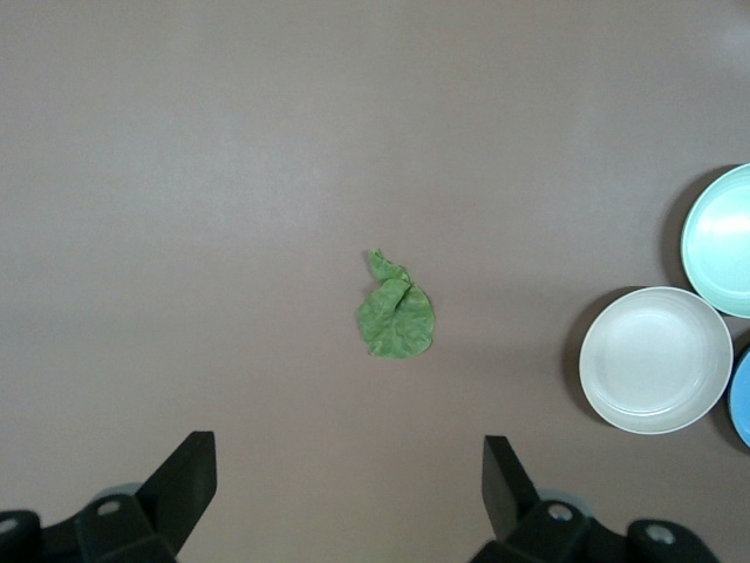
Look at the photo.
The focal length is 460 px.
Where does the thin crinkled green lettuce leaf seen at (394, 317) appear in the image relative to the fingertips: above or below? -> above
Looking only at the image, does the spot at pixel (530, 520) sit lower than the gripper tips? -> yes
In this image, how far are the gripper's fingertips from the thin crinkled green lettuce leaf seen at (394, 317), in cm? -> 44.3
